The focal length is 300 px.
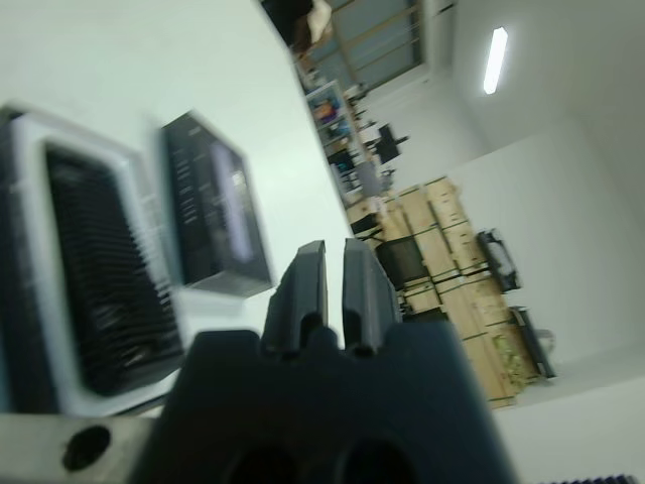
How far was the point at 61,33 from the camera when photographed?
0.131 m

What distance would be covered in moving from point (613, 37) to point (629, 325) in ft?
7.343

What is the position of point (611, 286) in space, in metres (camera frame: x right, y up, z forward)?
(2.403, -0.242, 2.539)

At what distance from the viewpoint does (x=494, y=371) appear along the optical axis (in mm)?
2457

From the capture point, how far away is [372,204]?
2.683 metres

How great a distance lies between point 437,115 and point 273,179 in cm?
444.9

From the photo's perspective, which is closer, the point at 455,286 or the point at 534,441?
the point at 534,441

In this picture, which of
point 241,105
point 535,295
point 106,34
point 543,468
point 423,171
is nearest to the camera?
point 106,34

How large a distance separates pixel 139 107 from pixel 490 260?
2963 millimetres

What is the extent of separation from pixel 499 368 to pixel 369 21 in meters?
4.172

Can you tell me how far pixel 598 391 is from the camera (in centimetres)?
207.5

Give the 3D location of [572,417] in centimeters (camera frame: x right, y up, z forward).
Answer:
(170.1, -112.7, 207.8)

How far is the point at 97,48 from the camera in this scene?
149 millimetres

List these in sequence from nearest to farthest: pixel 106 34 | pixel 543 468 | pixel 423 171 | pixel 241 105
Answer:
pixel 106 34, pixel 241 105, pixel 543 468, pixel 423 171

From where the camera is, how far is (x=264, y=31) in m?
0.497

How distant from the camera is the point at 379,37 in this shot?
3904 millimetres

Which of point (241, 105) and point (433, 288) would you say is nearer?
point (241, 105)

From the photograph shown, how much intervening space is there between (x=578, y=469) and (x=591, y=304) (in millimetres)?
1311

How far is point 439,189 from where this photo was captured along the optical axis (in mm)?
3021

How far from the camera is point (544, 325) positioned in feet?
8.360

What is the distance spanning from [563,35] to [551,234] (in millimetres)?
1670

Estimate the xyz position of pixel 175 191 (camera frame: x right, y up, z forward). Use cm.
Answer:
(-8.5, 3.7, 16.3)
